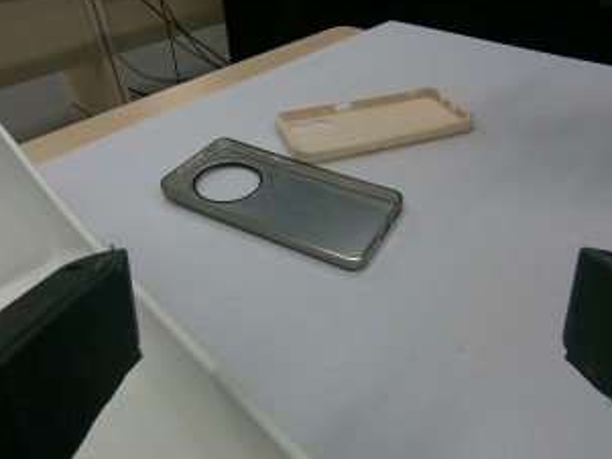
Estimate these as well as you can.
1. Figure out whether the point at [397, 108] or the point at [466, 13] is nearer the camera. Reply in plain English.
Comparing the point at [466, 13] and the point at [397, 108], the smaller distance from the camera belongs to the point at [397, 108].
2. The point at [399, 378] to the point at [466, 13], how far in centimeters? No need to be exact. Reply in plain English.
The 3D distance between the point at [399, 378] and the point at [466, 13] comes to 116 centimeters.
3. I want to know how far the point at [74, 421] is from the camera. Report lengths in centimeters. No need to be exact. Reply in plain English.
The distance between the lens and the point at [74, 421] is 7 centimeters.
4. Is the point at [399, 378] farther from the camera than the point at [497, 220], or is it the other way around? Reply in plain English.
When the point at [399, 378] and the point at [497, 220] are compared by camera distance, the farther is the point at [497, 220].
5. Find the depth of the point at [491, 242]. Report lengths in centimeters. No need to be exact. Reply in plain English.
From the lens, the point at [491, 242] is about 29 centimeters away.
